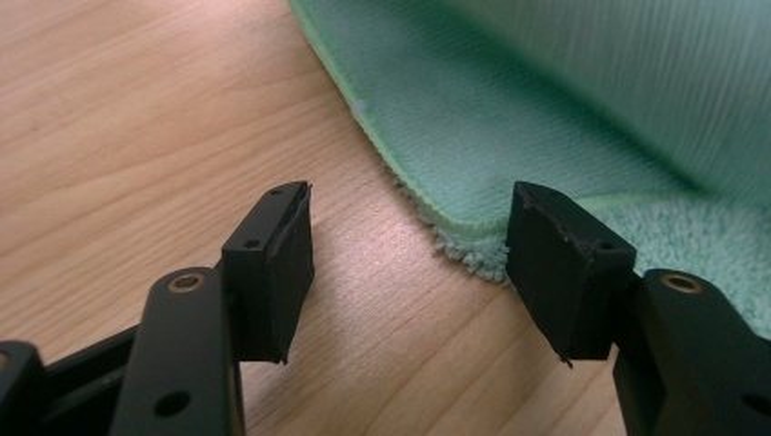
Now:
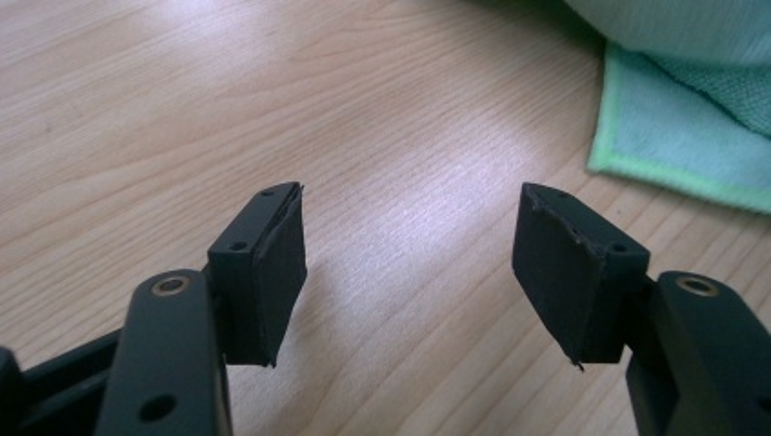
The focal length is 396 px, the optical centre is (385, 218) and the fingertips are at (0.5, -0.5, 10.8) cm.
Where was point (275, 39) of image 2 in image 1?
[291, 21]
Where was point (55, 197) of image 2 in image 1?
[43, 207]
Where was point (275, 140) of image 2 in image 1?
[293, 141]
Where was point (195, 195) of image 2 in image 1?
[201, 206]
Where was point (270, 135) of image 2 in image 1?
[286, 135]
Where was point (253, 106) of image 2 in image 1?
[267, 100]
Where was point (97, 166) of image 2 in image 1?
[89, 171]
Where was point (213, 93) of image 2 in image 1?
[221, 85]
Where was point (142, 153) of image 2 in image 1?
[141, 156]
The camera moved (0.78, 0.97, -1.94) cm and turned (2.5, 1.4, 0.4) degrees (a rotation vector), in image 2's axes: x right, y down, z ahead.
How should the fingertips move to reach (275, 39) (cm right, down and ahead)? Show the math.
Match in image 1: (291, 21)
Lens distortion: small
Without the rotation = (291, 21) rotated by (-2.5, -1.4, -0.4) degrees = (281, 42)
Shift in x = 281 - 275 = 6 px, too small to triangulate
Depth ≈ 16.6 cm
Right of the camera = (x - centre x) × depth / focal length = (275 - 385) × 16.6 / 396 = -4.6 cm
Down from the camera = (y - centre y) × depth / focal length = (39 - 218) × 16.6 / 396 = -7.5 cm
From the fingertips = (right, down, depth) - fingertips = (-4.6, -7.5, 16.6) - (0.5, -0.5, 10.8) = (-5.1, -7.0, 5.8) cm
Between the fingers? no
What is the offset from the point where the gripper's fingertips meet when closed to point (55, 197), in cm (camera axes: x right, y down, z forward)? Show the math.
Match in image 1: (43, 207)
Lens distortion: small
Without the rotation = (43, 207) rotated by (-2.5, -1.4, -0.4) degrees = (26, 227)
Shift in y = 227 - 197 = 30 px
Pixels from centre = 227 - 218 = 9 px
Depth = (focal length × move down - pixels from centre × move ahead) / shift = (396 × 0.97 - 9 × (-1.94)) / 30 = (384.12 - (-17.46)) / 30 = 401.58 / 30 = 13.4 cm
Right of the camera = (x - centre x) × depth / focal length = (55 - 385) × 13.4 / 396 = -11.2 cm
Down from the camera = (y - centre y) × depth / focal length = (197 - 218) × 13.4 / 396 = -0.7 cm
From the fingertips = (right, down, depth) - fingertips = (-11.2, -0.7, 13.4) - (0.5, -0.5, 10.8) = (-11.7, -0.2, 2.6) cm
Between the fingers? no
